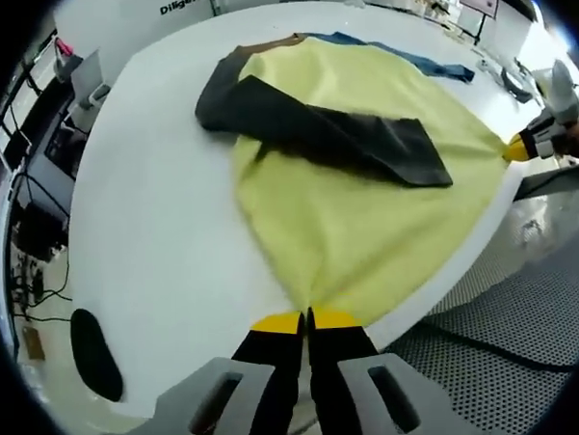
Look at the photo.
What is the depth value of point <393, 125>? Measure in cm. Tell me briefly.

Estimated at 17 cm.

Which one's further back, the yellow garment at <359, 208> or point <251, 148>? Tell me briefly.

Farther: point <251, 148>

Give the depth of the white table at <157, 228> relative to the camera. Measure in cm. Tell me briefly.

Approximately 15 cm.

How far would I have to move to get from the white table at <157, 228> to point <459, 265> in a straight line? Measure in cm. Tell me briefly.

Looks like 26 cm.

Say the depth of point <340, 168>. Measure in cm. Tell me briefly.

Roughly 15 cm.

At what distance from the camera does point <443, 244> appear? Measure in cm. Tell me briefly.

Estimated at 13 cm.

